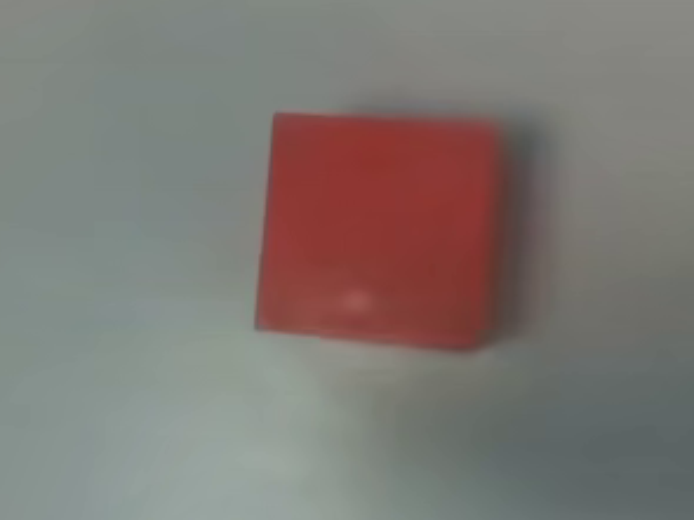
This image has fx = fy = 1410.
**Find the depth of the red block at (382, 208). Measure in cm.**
24.7 centimetres.

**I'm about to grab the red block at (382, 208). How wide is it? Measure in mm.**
41 millimetres.

